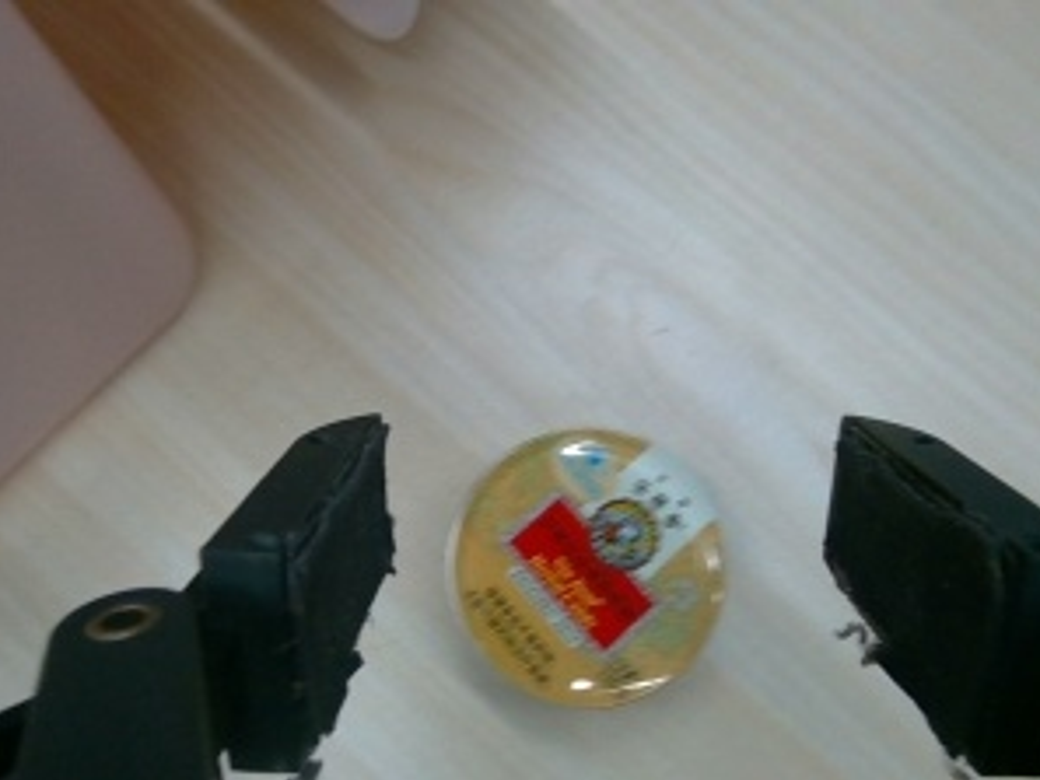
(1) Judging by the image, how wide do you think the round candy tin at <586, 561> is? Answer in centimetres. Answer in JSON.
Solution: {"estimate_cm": 6.7}
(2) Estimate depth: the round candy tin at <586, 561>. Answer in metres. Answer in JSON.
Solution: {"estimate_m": 0.191}
